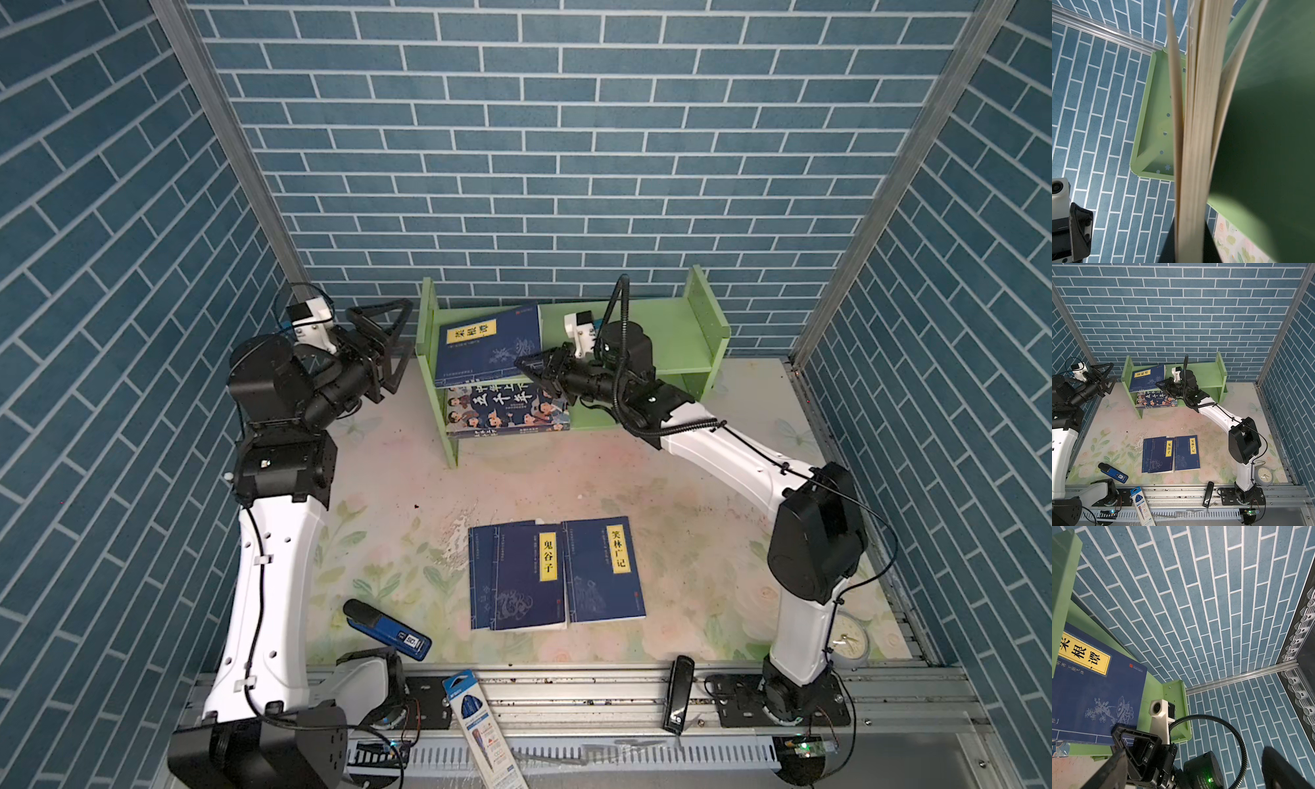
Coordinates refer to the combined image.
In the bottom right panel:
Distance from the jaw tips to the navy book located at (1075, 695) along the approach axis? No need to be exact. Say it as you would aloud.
eleven centimetres
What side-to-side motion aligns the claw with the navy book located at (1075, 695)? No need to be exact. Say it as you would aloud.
fifteen centimetres left
